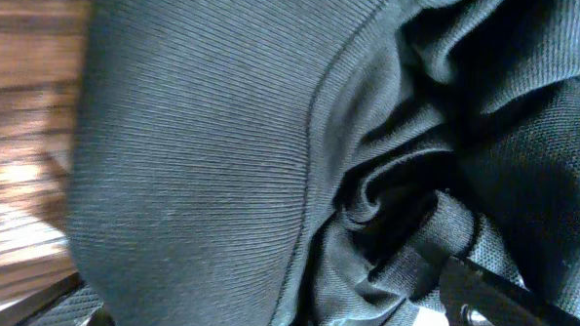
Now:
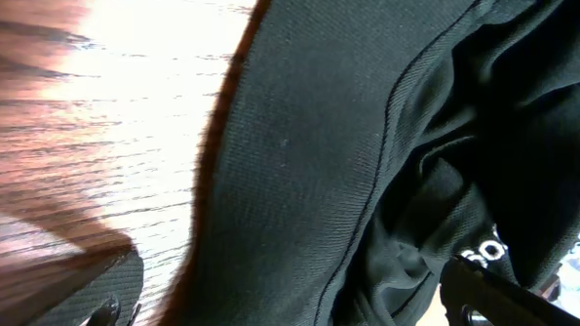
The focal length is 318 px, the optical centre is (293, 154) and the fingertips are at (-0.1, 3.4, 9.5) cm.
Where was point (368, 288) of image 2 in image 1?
[319, 324]
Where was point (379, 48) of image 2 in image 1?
[280, 52]
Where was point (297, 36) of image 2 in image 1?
[154, 56]
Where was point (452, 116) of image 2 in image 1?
[407, 119]
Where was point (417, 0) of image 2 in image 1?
out of view
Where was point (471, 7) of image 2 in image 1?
out of view
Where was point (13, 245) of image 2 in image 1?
out of view
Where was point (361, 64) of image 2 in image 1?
[261, 77]
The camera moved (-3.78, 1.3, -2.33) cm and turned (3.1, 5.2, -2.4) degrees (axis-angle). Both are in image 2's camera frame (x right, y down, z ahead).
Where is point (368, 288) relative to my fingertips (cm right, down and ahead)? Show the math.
In image 1: (319, 324)
Lens distortion: small
Corrected for the turn = (319, 324) rotated by (-3.1, -5.2, 2.4) degrees = (283, 347)
Disparity in x = 283 − 368 = -85 px
Pixels from centre = 283 − 293 = -10 px
Depth = (focal length × move right − pixels from centre × move ahead) ÷ disparity = (318 × (-3.78) − (-10) × (-2.33)) ÷ (-85) = (-1202.04 − 23.3) ÷ (-85) = -1225.34 ÷ (-85) = 14.4 cm
Right of the camera = (x − centre x) × depth ÷ focal length = (368 − 293) × 14.4 ÷ 318 = 3.4 cm
Down from the camera = (y − centre y) × depth ÷ focal length = (288 − 154) × 14.4 ÷ 318 = 6.1 cm
Offset = (right, down, depth) − fingertips = (3.4, 6.1, 14.4) − (-0.1, 3.4, 9.5) = (3.5, 2.7, 4.9) cm
Between the fingers? no
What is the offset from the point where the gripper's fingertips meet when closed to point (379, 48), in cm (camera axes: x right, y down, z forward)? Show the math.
In image 1: (280, 52)
Lens distortion: small
Corrected for the turn = (280, 52) rotated by (-3.1, -5.2, 2.4) degrees = (255, 69)
Disparity in x = 255 − 379 = -124 px
Pixels from centre = 255 − 293 = -38 px
Depth = (focal length × move right − pixels from centre × move ahead) ÷ disparity = (318 × (-3.78) − (-38) × (-2.33)) ÷ (-124) = (-1202.04 − 88.54) ÷ (-124) = -1290.58 ÷ (-124) = 10.4 cm
Right of the camera = (x − centre x) × depth ÷ focal length = (379 − 293) × 10.4 ÷ 318 = 2.8 cm
Down from the camera = (y − centre y) × depth ÷ focal length = (48 − 154) × 10.4 ÷ 318 = -3.5 cm
Offset = (right, down, depth) − fingertips = (2.8, -3.5, 10.4) − (-0.1, 3.4, 9.5) = (2.9, -6.9, 0.9) cm
Between the fingers? no
